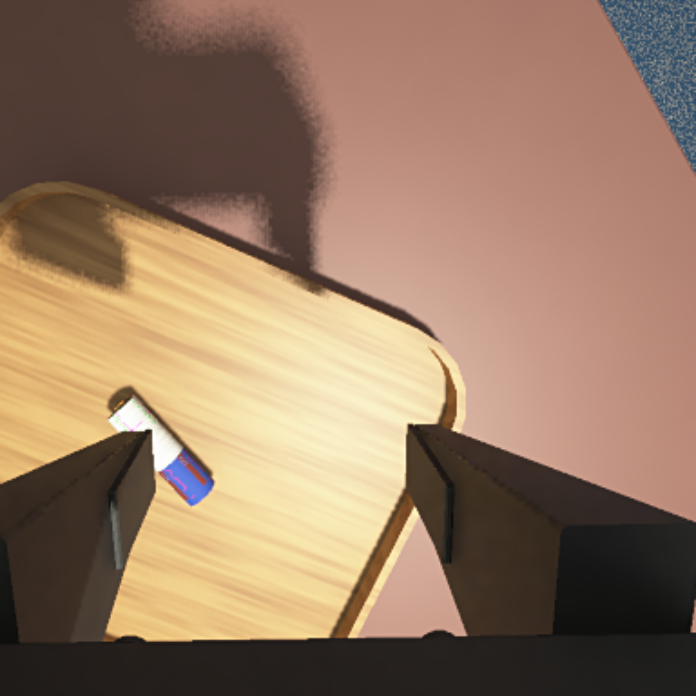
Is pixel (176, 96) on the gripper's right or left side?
left
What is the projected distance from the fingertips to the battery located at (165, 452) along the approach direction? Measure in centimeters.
9.2
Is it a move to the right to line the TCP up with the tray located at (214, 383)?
no
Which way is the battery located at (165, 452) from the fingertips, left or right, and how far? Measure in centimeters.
left by 4.5
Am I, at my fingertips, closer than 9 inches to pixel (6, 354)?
yes
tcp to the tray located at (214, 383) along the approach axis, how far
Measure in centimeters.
10.7
